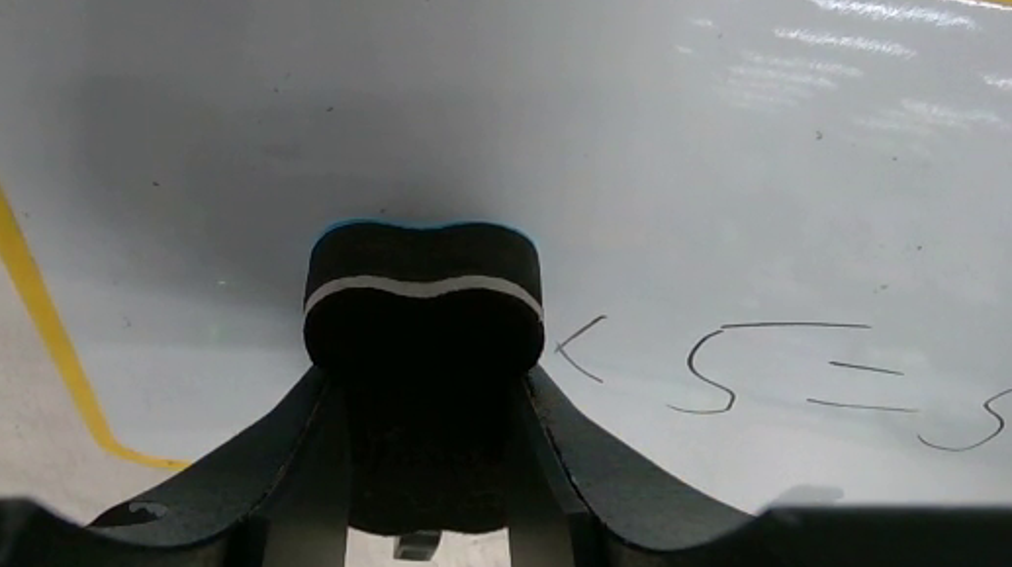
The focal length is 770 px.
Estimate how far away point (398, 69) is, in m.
0.115
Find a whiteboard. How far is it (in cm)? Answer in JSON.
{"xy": [224, 47], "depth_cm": 11.3}
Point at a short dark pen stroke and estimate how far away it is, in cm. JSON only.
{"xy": [601, 317], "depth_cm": 15.6}
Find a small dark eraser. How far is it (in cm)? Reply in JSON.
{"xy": [402, 298], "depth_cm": 12.3}
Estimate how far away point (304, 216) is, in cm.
13.5
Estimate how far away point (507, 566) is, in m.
0.293
